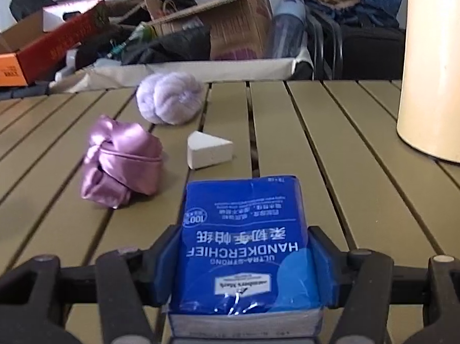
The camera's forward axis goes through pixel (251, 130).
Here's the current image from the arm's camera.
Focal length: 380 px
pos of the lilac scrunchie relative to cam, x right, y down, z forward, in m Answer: (-0.085, -0.052, 0.421)
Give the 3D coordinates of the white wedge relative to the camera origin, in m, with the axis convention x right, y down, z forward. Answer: (-0.035, 0.006, 0.355)
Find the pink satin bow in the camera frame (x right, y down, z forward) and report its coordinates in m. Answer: (-0.097, 0.020, 0.288)
